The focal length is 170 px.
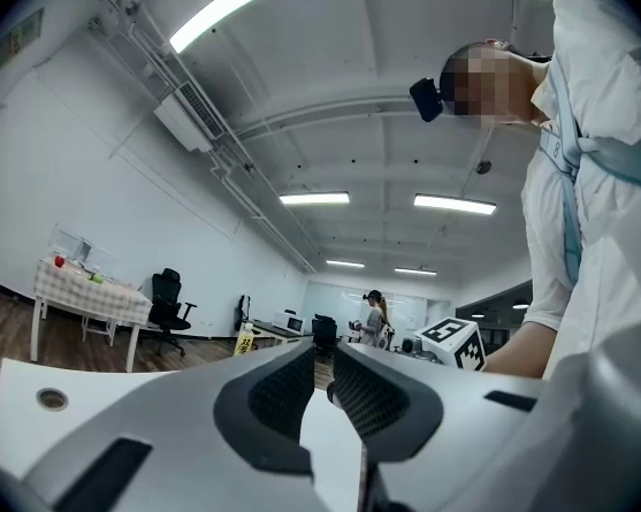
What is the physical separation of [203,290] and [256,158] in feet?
9.035

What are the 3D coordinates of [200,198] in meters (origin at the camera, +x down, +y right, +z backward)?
(-1.035, -2.131, -2.691)

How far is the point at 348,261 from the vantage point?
563.3cm

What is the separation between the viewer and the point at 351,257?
6.215m

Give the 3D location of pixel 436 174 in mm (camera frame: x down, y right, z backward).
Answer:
(-1389, 1941, -2451)

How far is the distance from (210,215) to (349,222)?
334.6cm

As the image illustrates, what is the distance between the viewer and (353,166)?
9.541 feet

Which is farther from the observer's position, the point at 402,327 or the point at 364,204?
the point at 402,327

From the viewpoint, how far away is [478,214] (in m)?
2.931

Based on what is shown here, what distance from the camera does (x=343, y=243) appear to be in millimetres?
5706

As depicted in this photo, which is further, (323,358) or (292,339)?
(323,358)

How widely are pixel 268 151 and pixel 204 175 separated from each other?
1256 mm

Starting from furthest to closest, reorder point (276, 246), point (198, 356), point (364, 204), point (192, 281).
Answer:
point (276, 246) → point (364, 204) → point (192, 281) → point (198, 356)

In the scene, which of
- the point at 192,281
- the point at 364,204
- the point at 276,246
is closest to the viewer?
the point at 192,281

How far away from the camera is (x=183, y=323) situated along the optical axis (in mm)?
1982

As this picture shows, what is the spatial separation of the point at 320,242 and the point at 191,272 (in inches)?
161.11

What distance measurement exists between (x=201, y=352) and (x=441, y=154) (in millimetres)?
4908

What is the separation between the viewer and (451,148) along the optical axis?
1.997 meters

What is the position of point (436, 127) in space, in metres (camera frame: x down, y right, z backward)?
(-1.781, 1.574, -1.796)

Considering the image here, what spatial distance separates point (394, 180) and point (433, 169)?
0.693 meters

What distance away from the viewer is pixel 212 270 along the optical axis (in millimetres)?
3072

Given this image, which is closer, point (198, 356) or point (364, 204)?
point (198, 356)

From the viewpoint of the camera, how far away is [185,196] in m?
2.422
